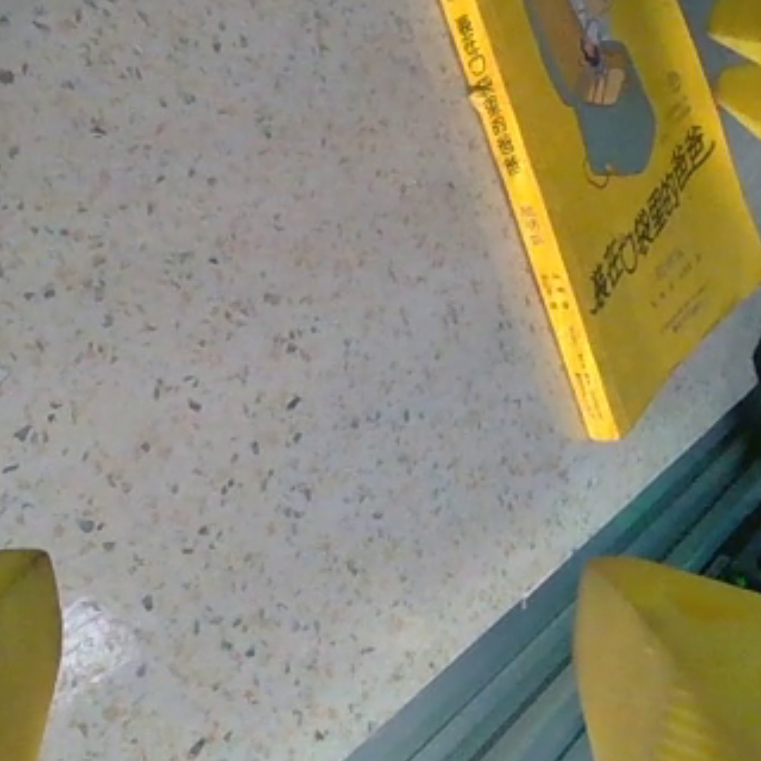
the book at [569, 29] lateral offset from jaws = 0.095 meters right.
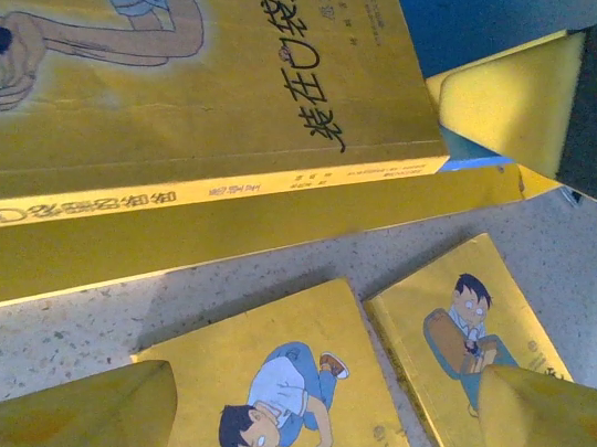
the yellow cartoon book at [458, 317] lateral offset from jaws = 0.107 meters right.
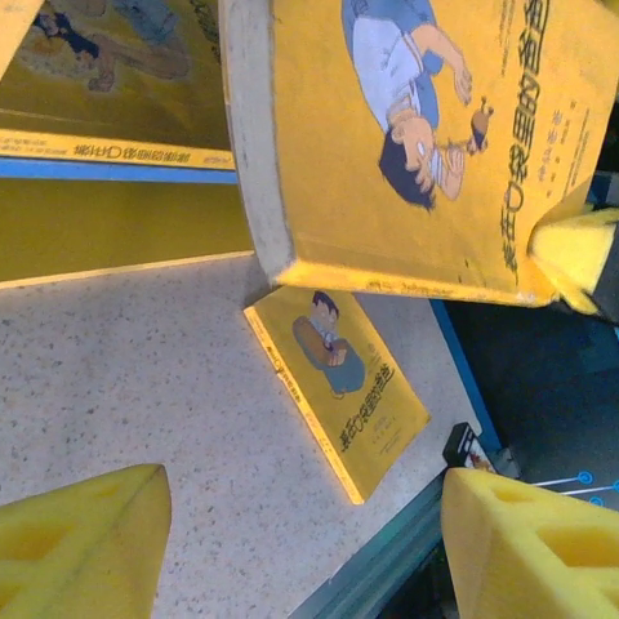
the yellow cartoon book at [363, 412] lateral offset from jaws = 0.057 meters right.
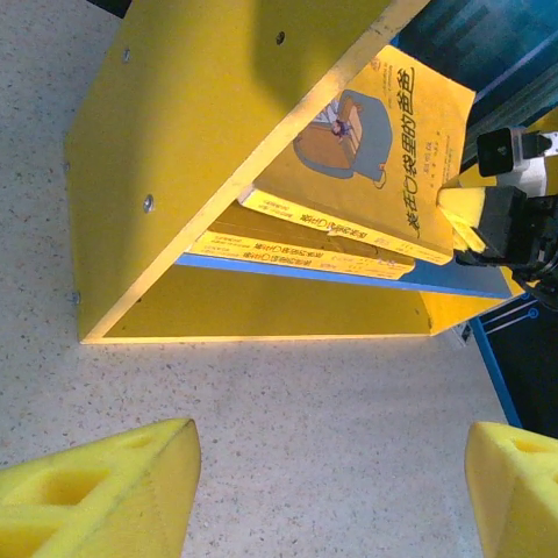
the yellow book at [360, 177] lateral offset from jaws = 0.018 meters right.
